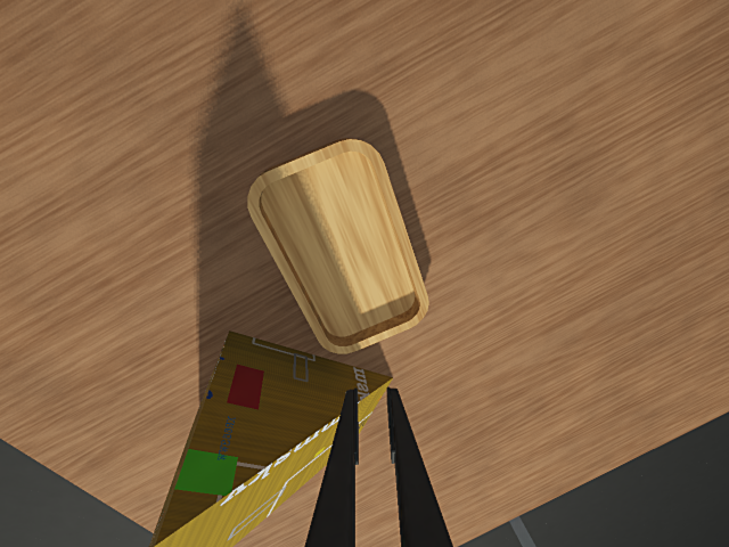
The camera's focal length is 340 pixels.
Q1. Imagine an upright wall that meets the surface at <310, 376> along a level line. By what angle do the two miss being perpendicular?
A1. Roughly 90 deg.

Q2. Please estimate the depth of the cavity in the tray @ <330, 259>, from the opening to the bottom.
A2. Roughly 1cm.

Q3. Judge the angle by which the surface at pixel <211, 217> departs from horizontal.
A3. Roughly 0 deg.

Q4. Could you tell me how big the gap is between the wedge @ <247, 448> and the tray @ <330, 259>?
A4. Roughly 2cm.

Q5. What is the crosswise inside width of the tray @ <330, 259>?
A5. Roughly 7cm.

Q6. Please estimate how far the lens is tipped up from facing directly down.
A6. Roughly 26 deg.

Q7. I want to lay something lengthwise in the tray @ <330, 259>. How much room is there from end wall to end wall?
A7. Roughly 12cm.

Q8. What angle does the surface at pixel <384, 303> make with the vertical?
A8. Roughly 90 deg.

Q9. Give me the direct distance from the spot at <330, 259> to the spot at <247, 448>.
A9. Roughly 11cm.

